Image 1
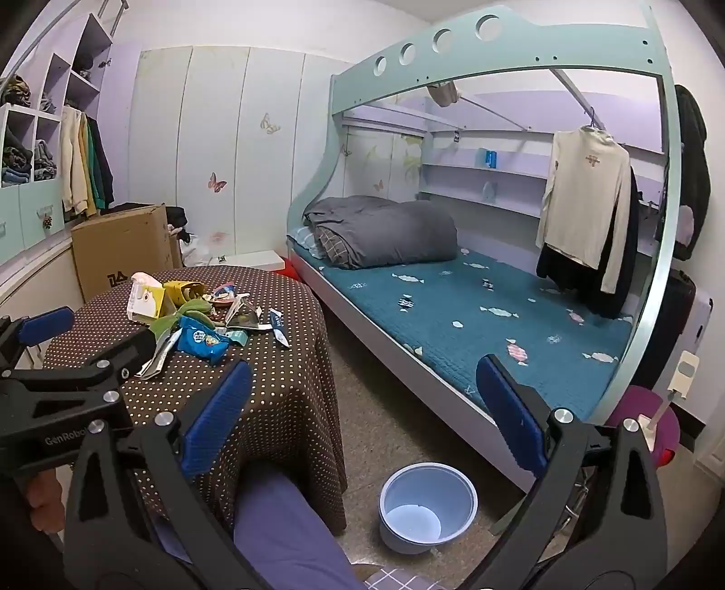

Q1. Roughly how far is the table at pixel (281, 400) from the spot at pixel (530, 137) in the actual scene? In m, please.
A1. Straight-line distance, the table at pixel (281, 400) to the spot at pixel (530, 137): 1.95 meters.

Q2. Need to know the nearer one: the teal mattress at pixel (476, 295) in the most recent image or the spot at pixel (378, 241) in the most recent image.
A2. For the teal mattress at pixel (476, 295) in the most recent image versus the spot at pixel (378, 241) in the most recent image, closer to the camera is the teal mattress at pixel (476, 295) in the most recent image.

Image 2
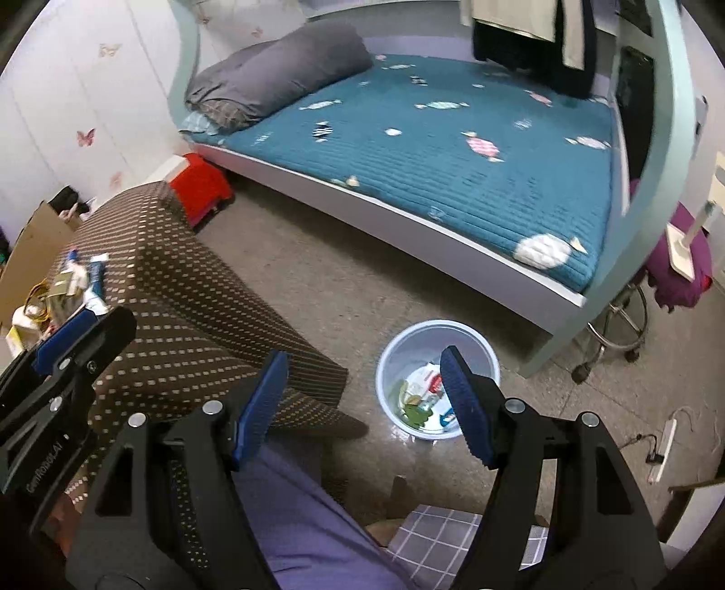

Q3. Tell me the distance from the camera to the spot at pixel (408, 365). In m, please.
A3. The spot at pixel (408, 365) lies at roughly 0.71 meters from the camera.

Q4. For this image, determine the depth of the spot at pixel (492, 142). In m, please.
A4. The estimated depth of the spot at pixel (492, 142) from the camera is 0.61 meters.

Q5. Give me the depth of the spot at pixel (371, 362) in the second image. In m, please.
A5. Relative to the camera, the spot at pixel (371, 362) in the second image sits at a depth of 0.82 meters.

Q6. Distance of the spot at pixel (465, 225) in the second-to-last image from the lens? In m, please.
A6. Relative to the camera, the spot at pixel (465, 225) in the second-to-last image sits at a depth of 2.04 meters.

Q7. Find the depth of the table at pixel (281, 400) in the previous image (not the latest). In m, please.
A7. The table at pixel (281, 400) in the previous image (not the latest) sits 0.30 meters from the camera.

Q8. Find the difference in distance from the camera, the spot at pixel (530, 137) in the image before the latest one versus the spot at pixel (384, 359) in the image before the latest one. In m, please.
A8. The additional distance from the camera to the spot at pixel (530, 137) in the image before the latest one, beyond the spot at pixel (384, 359) in the image before the latest one, is 0.41 meters.

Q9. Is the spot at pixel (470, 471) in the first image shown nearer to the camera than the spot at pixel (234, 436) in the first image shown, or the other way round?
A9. Of the two, the spot at pixel (234, 436) in the first image shown and the spot at pixel (470, 471) in the first image shown, the one nearest the camera is the spot at pixel (234, 436) in the first image shown.

